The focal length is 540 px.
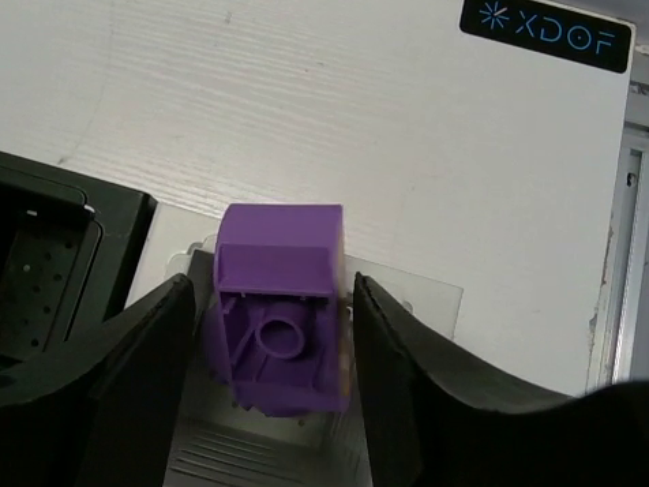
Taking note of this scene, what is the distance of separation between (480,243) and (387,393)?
9.24 inches

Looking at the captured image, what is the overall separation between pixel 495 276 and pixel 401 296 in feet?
0.518

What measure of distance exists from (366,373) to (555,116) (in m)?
0.272

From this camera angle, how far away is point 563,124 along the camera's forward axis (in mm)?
335

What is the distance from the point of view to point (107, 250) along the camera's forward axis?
0.560 ft

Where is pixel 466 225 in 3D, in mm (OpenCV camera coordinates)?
(84, -11, 320)

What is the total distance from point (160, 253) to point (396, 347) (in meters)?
0.102

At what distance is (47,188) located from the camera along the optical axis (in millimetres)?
170

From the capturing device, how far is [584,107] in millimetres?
339

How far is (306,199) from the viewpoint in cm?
31.2

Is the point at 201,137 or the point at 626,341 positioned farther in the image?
the point at 626,341

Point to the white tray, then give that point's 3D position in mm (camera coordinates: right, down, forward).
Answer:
(254,474), at (-24, 77, 179)

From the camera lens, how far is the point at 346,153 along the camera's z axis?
0.318 m

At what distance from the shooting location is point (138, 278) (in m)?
0.171

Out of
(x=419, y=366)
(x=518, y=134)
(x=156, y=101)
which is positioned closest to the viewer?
(x=419, y=366)

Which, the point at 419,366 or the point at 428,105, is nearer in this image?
the point at 419,366

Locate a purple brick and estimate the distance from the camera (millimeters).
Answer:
(281, 255), 140 millimeters

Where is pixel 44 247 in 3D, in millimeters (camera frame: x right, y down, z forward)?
(-146, 2, 270)

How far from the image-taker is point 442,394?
7.2 cm
